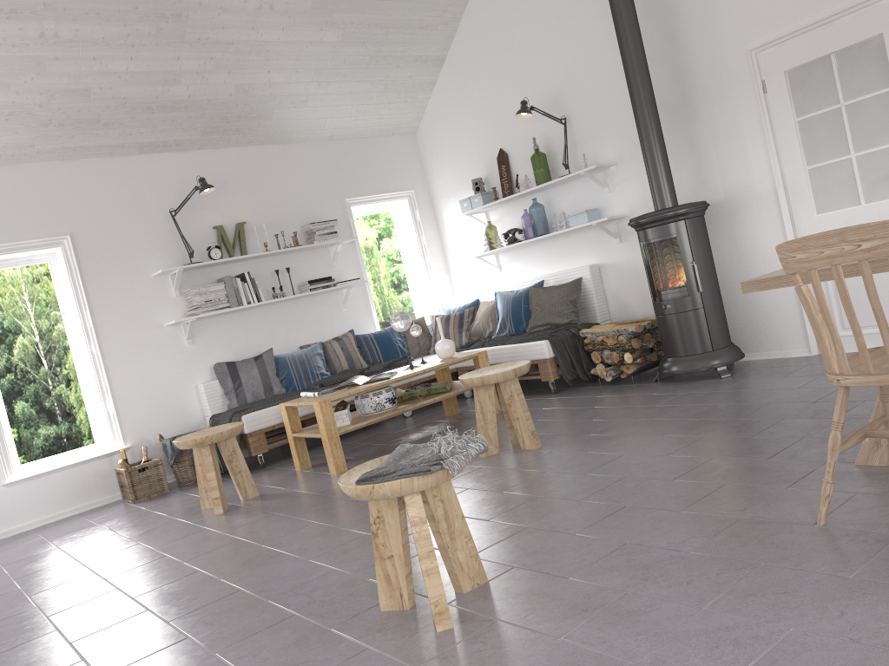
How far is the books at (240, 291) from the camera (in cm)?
651.2
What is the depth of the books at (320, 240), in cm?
705.2
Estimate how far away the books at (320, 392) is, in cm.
537.0
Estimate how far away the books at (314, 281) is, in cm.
696.7
